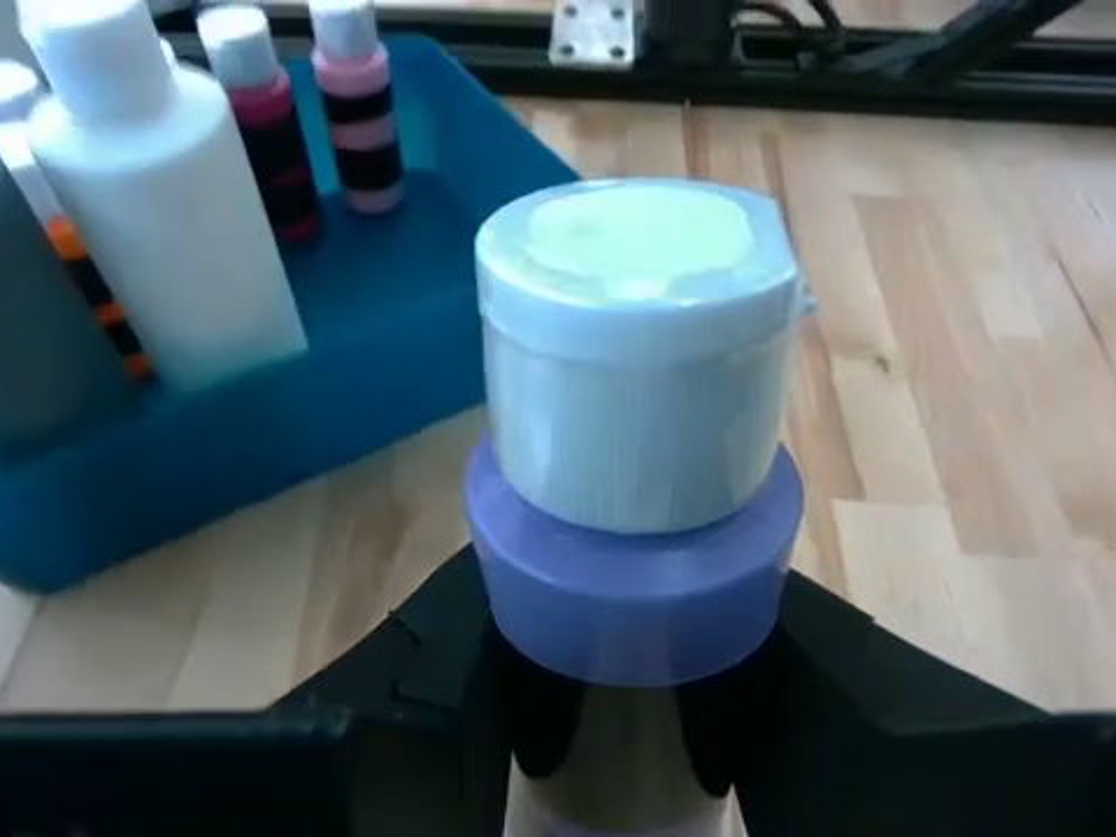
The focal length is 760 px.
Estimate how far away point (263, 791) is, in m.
0.04
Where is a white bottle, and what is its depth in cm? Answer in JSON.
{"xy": [138, 142], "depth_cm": 18.0}
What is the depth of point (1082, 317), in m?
0.34
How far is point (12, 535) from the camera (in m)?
0.22
